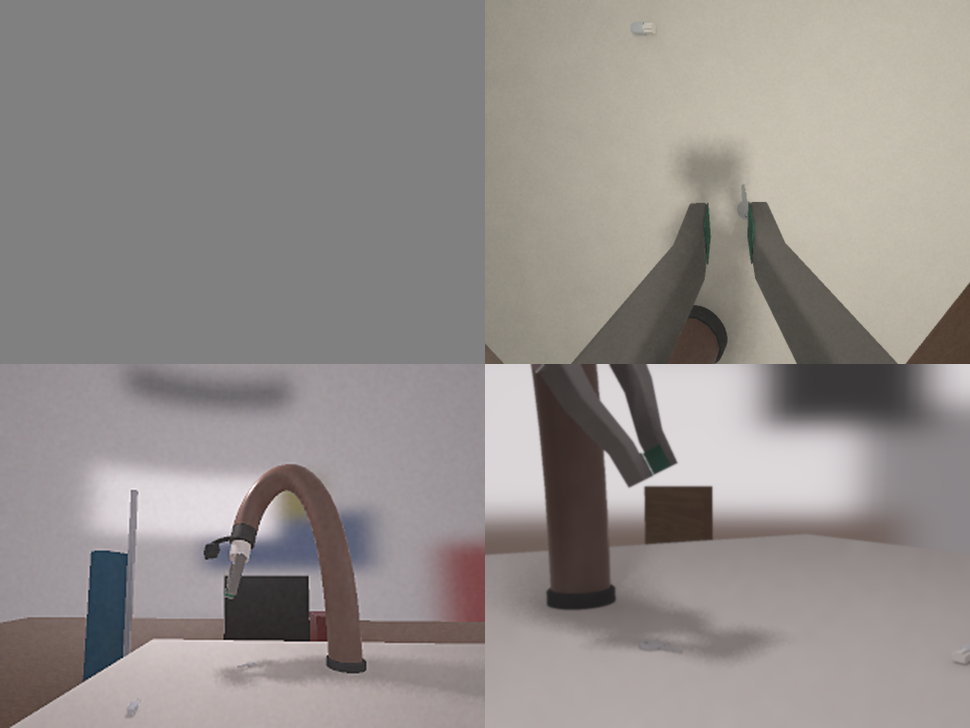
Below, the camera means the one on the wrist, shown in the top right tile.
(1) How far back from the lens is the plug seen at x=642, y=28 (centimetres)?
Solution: 29.2 cm from the camera.
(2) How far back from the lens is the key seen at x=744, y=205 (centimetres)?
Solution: 28.6 cm from the camera.
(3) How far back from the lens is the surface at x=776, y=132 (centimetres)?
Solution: 25.9 cm from the camera.
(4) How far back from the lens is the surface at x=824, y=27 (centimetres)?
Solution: 22.5 cm from the camera.
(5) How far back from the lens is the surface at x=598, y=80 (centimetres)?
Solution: 34.9 cm from the camera.
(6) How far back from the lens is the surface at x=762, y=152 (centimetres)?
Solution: 26.9 cm from the camera.
